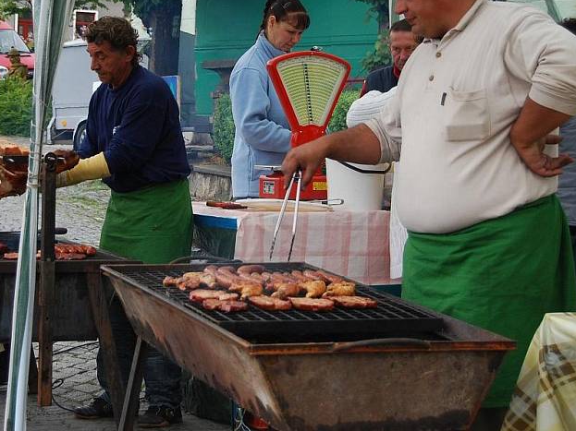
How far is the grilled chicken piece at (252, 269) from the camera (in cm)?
409.8
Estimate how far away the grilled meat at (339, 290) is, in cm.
368.0
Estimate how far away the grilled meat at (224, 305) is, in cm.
339.8
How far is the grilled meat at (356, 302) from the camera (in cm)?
352.5
